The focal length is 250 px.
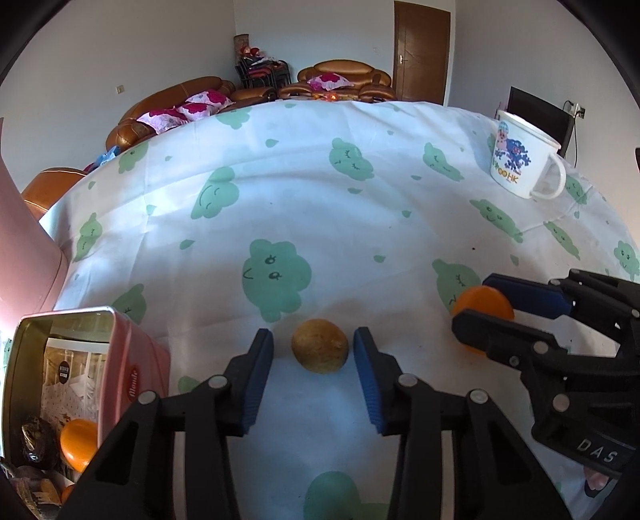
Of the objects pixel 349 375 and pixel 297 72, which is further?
pixel 297 72

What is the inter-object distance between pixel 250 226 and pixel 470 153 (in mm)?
316

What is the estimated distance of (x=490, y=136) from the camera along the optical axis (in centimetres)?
26.9

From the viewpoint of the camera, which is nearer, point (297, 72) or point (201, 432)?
point (201, 432)

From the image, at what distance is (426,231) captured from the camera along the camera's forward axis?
176 mm

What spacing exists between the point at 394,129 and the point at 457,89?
4020mm

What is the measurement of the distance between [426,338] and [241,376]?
9.9 cm

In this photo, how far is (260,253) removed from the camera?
0.552 ft

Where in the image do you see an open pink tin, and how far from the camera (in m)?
[134,374], 0.084 m

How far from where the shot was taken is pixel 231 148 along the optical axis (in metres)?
0.229

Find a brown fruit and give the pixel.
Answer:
(319, 350)

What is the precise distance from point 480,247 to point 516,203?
5.62 inches

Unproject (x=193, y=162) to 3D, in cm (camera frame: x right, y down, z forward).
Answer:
(-13.0, -12.0, 22.1)

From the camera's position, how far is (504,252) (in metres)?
0.160

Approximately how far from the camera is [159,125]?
58.75 inches

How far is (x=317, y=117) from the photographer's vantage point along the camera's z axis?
9.52 inches

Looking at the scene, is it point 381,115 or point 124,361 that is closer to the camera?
point 124,361

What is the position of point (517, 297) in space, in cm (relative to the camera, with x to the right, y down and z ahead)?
(11.5, 1.3, 10.2)

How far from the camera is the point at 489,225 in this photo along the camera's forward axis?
0.593 ft
